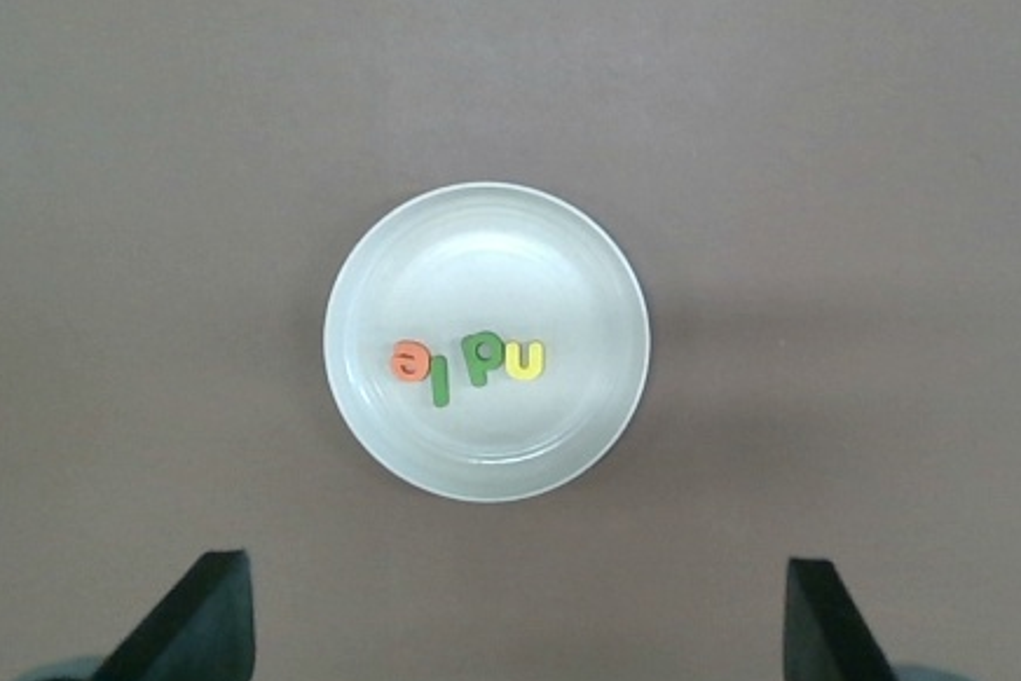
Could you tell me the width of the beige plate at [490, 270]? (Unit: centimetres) Roughly 19.9 centimetres.
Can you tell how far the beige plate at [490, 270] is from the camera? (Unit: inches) The beige plate at [490, 270] sits about 22.4 inches away.
